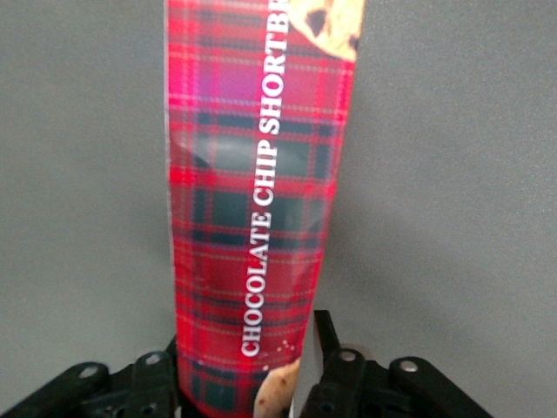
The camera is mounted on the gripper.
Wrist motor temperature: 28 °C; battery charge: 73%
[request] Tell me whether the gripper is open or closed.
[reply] Open, with its jaws apart
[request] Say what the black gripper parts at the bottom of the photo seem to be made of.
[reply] They seem to be made of hard black plastic or metal, with metal screws.
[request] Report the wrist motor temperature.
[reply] 28 °C
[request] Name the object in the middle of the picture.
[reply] A pack of chocolate chip shortbread
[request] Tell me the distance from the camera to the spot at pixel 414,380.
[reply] 9.7 cm
